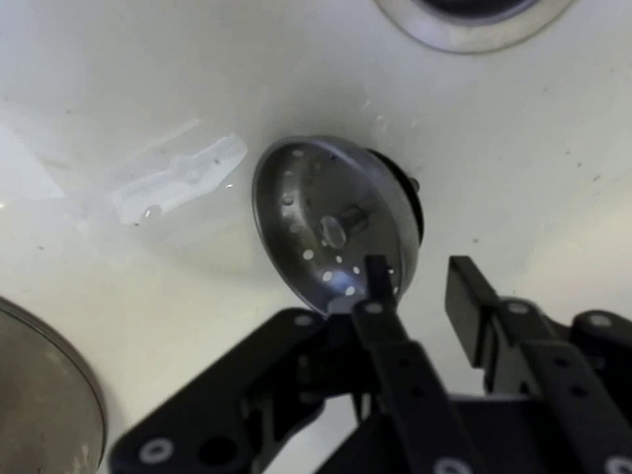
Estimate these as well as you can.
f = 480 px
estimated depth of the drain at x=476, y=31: 19.9 centimeters
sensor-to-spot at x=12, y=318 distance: 22.2 centimeters
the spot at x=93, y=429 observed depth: 25.1 centimeters
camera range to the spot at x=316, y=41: 19.2 centimeters
